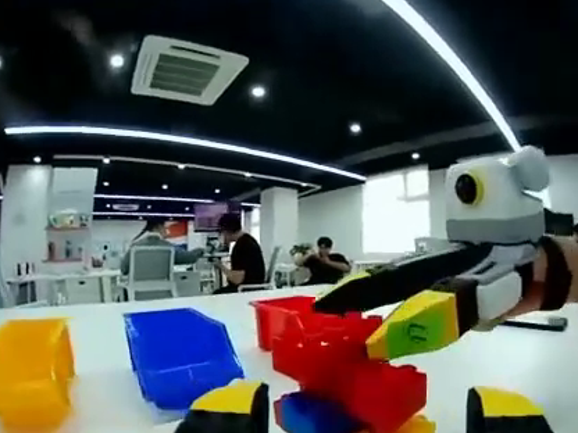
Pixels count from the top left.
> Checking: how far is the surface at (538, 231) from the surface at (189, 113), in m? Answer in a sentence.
My estimate is 3.91 m.
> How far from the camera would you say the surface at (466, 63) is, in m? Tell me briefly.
Roughly 1.97 m.
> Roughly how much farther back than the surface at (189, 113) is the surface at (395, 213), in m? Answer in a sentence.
The surface at (395, 213) is 1.90 m farther back.
